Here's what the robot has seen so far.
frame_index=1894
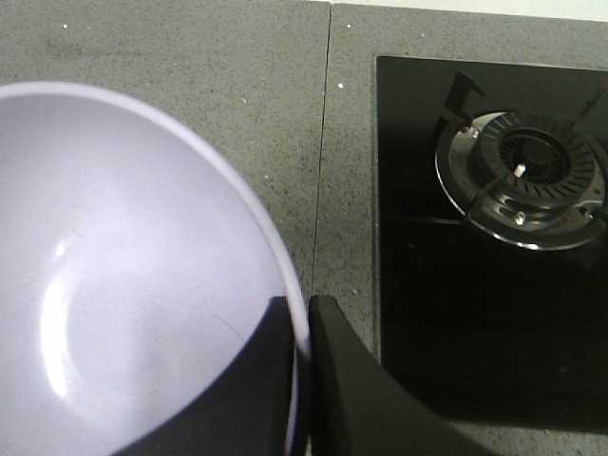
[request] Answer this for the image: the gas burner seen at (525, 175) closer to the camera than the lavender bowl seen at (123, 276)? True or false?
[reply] False.
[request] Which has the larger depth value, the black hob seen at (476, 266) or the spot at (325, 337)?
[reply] I'd go with the black hob seen at (476, 266).
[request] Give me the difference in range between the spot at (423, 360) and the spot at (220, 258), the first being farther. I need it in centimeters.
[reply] Around 23 centimetres deeper.
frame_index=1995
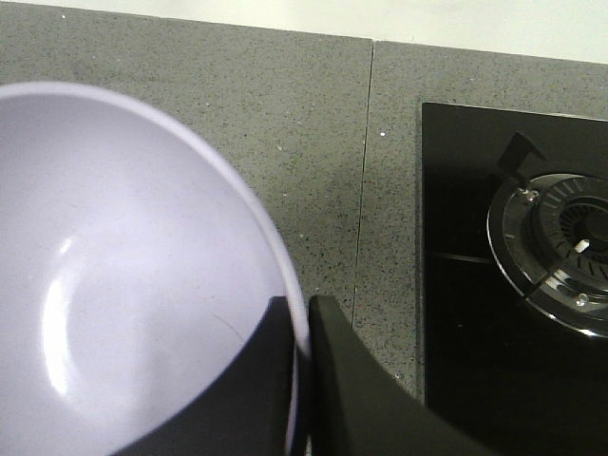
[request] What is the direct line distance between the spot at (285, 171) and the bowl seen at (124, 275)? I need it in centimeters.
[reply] ~33 centimetres
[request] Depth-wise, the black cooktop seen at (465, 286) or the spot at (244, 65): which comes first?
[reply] The black cooktop seen at (465, 286) is the nearer one.
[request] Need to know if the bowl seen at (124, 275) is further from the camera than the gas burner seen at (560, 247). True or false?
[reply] False.
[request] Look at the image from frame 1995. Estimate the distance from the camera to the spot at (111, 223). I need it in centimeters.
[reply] 15 centimetres.
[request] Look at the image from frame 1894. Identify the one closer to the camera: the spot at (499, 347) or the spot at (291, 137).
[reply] The spot at (499, 347) is closer to the camera.
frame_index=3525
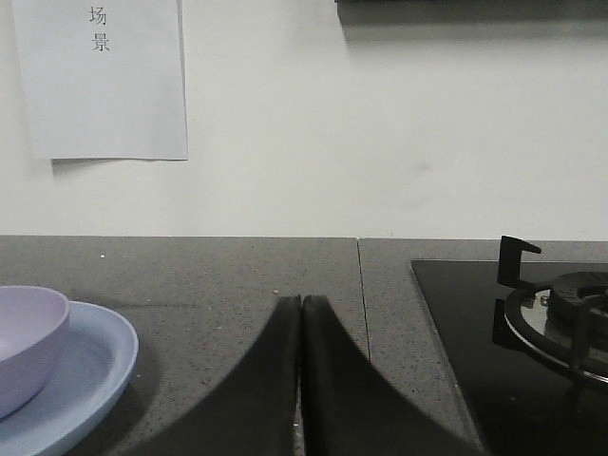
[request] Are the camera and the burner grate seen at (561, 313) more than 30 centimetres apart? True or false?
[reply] True.
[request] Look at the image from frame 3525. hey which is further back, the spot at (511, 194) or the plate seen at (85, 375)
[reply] The farther one is the spot at (511, 194).
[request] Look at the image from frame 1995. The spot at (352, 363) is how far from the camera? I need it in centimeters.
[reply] 8 centimetres.
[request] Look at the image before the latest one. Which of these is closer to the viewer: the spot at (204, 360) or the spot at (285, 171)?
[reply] The spot at (204, 360) sits closer.
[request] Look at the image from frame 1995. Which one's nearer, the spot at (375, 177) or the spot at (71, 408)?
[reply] It looks like the spot at (71, 408) is nearer.
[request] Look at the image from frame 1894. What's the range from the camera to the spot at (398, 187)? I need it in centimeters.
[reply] Approximately 47 centimetres.
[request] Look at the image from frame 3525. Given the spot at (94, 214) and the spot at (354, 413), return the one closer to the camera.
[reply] The spot at (354, 413), it seems.
